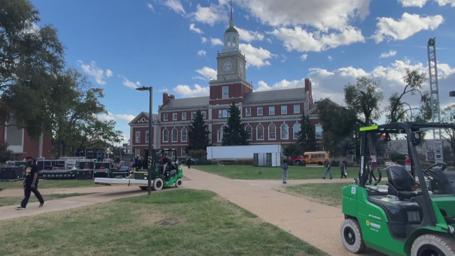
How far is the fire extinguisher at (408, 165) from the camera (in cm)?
564.1
